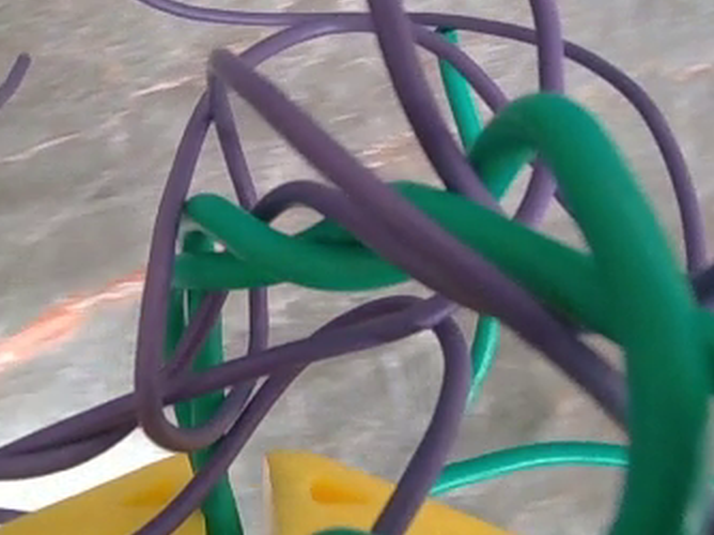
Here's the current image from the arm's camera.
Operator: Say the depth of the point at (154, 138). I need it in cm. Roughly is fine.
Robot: About 15 centimeters from the camera.
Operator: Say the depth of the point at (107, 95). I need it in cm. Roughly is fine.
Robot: About 14 centimeters from the camera.
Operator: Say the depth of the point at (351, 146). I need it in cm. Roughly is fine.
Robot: About 18 centimeters from the camera.
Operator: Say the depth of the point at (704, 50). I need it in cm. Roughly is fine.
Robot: About 26 centimeters from the camera.
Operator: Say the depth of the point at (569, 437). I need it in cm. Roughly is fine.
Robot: About 25 centimeters from the camera.
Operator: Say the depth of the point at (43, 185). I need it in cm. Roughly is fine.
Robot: About 13 centimeters from the camera.
